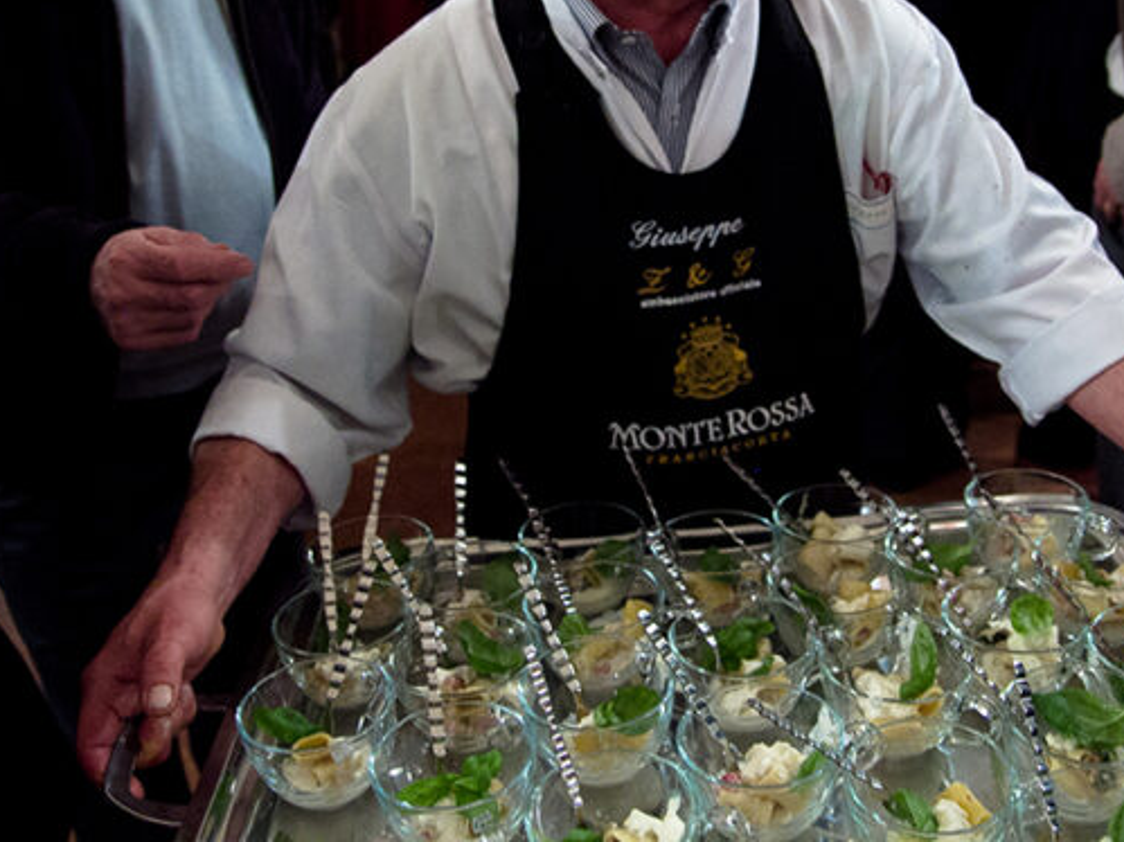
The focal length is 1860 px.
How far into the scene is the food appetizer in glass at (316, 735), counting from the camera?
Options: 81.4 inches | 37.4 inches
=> 37.4 inches
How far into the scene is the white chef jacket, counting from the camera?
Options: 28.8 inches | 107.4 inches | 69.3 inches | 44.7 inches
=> 44.7 inches
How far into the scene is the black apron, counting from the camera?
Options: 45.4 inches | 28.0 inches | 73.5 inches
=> 45.4 inches
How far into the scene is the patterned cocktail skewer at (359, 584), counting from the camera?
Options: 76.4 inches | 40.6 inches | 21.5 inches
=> 40.6 inches
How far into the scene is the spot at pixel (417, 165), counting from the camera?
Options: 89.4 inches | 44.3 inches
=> 44.3 inches
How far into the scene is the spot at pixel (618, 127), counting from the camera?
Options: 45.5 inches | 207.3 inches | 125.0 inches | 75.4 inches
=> 45.5 inches
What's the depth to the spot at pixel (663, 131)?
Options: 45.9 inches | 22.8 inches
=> 45.9 inches
